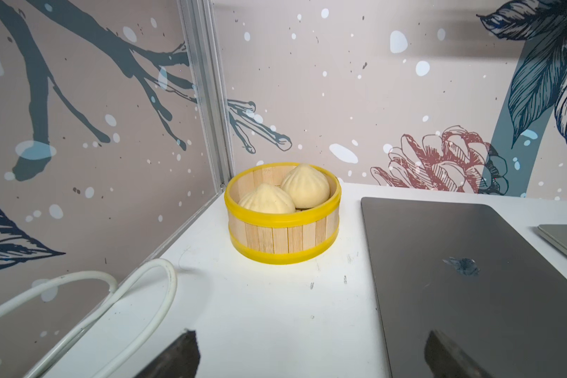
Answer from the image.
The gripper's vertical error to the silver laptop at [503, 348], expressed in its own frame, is 4.0 inches down.
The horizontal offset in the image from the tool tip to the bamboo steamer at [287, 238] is 1.0 inches to the left.
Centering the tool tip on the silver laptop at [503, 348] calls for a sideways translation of 6.4 inches to the right.
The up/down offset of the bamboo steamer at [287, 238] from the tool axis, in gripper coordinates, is 2.7 inches down.
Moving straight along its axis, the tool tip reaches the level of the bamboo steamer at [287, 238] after 6.7 inches.
